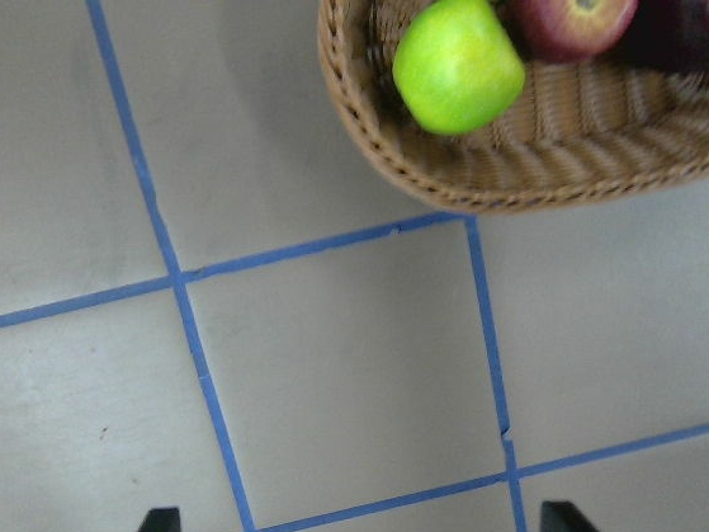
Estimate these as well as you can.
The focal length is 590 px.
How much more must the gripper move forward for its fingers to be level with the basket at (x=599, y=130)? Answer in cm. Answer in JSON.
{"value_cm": 30.1}

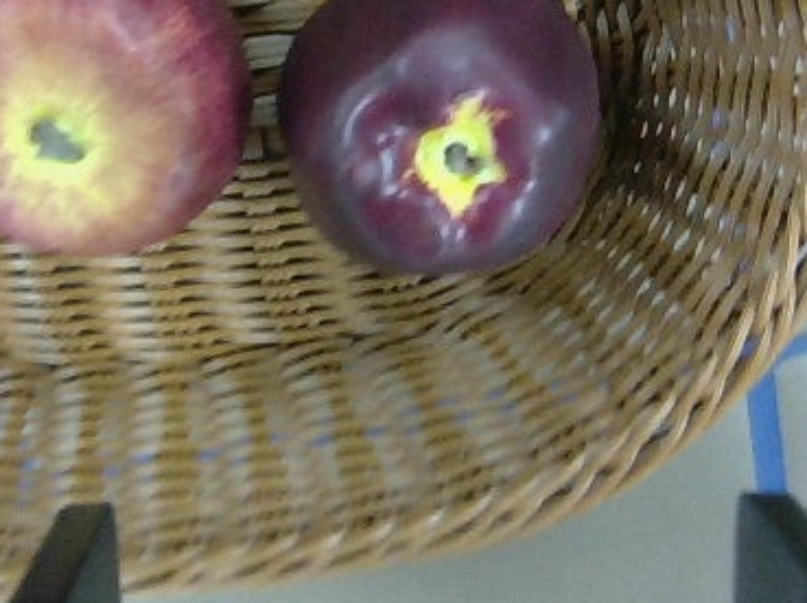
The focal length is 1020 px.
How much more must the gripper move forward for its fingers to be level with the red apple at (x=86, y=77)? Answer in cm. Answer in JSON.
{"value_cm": 6.2}

